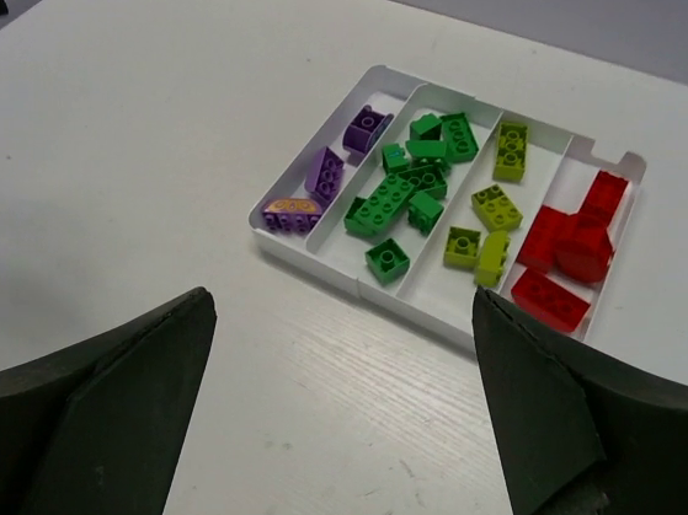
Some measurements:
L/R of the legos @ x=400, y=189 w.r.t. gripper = right
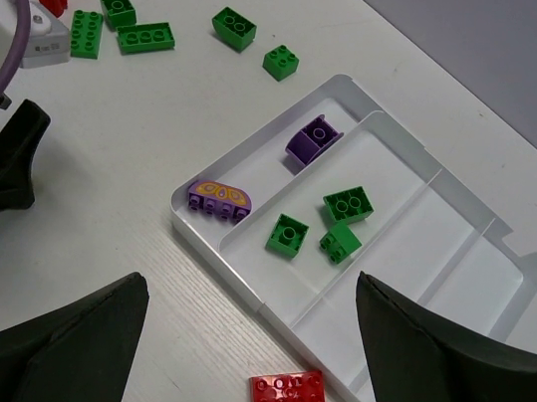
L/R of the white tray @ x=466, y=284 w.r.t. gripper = right
